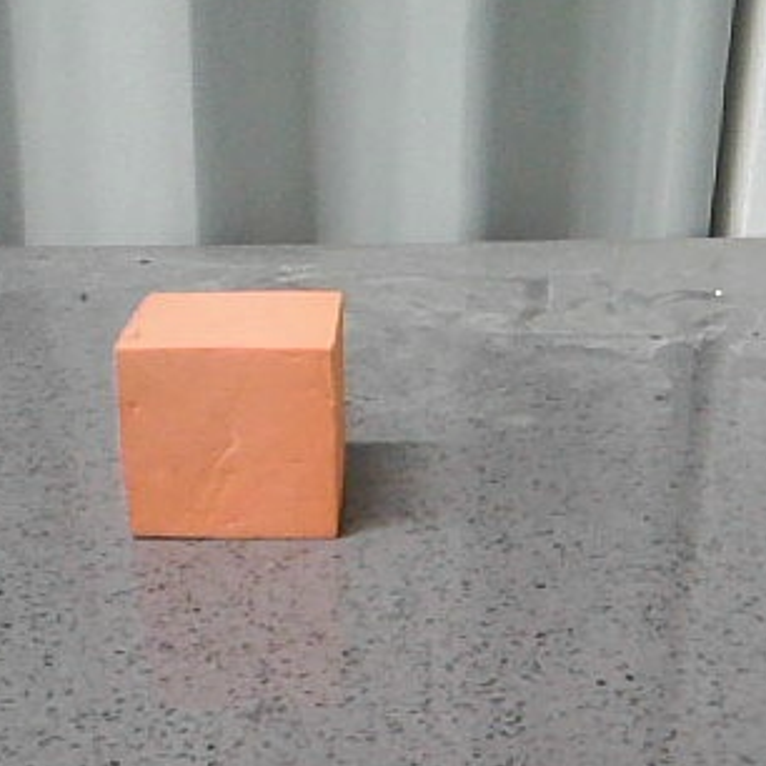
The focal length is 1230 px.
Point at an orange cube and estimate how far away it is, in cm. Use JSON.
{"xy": [236, 411], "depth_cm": 34.8}
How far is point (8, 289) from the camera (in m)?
0.622
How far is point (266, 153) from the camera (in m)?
0.687
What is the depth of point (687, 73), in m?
0.675
